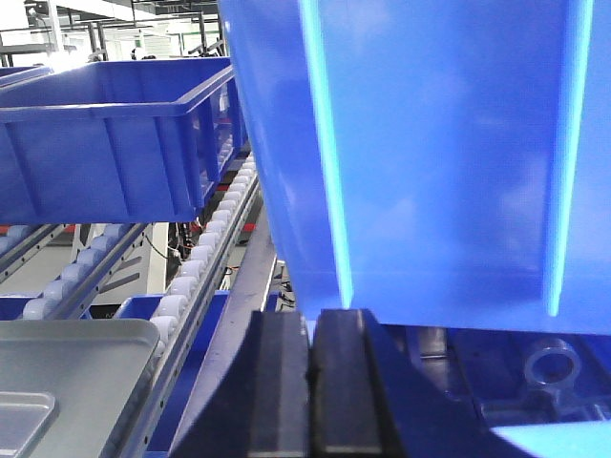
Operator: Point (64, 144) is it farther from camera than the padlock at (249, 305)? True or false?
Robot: No padlock in view, so I can't say.
Operator: What's the z-distance of point (418, 443) from the camera?
Robot: about 0.065m
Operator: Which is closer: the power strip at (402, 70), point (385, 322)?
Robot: I don't see a power strip.
